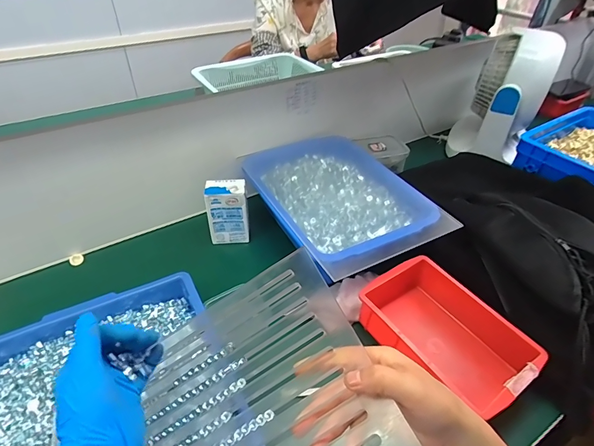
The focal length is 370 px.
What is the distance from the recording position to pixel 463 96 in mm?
889

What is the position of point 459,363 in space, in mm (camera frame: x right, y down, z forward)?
(211, 182, 483)

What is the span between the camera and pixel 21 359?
0.463m

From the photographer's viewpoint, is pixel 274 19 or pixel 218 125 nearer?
pixel 218 125

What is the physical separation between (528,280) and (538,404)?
15.0 cm

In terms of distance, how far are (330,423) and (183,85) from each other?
1.933 meters

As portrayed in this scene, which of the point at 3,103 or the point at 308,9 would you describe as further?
the point at 3,103

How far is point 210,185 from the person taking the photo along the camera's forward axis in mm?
615

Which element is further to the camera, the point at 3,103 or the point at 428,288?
the point at 3,103

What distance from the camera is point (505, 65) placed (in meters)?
0.791

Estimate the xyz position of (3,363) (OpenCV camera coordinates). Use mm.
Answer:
(-367, 175, 466)

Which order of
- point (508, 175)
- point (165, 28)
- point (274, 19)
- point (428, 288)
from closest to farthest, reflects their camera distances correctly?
1. point (428, 288)
2. point (508, 175)
3. point (274, 19)
4. point (165, 28)

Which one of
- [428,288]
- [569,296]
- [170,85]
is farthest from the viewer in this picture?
[170,85]

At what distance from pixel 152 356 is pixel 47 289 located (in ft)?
1.117

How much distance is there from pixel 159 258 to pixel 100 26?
63.70 inches

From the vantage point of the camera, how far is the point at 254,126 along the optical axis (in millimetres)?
727

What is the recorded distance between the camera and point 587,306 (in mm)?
444

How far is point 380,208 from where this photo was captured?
0.625m

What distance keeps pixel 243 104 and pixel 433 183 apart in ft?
1.369

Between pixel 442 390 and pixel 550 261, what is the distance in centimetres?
28.4

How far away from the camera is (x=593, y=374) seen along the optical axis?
0.450 meters

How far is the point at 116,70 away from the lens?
1.894 m

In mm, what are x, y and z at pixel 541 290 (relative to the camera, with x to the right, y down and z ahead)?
(308, 85, 470)
